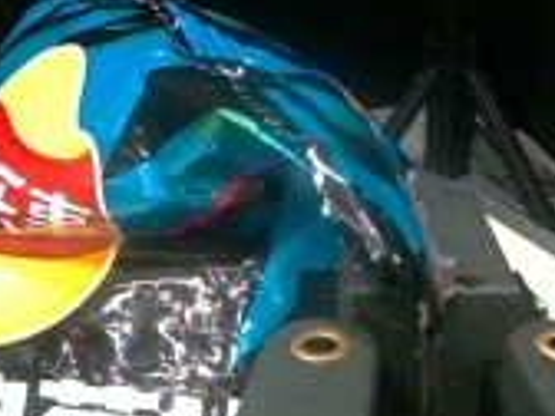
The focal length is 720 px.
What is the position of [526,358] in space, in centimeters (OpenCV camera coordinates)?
(2.5, 1.5, 7.0)

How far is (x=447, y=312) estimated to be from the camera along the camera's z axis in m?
0.08

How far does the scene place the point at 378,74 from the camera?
4.922 feet

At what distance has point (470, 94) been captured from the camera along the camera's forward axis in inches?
59.74

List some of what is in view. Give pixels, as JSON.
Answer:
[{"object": "bag", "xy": [140, 236]}]

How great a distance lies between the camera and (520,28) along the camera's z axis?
1.39 m

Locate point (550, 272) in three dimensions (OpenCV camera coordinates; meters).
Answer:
(0.208, 0.049, 0.532)

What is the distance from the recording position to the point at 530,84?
1425 millimetres

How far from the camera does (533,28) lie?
1.36m

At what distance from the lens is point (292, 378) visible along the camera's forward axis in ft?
0.23

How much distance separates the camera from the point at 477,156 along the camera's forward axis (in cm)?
167.8
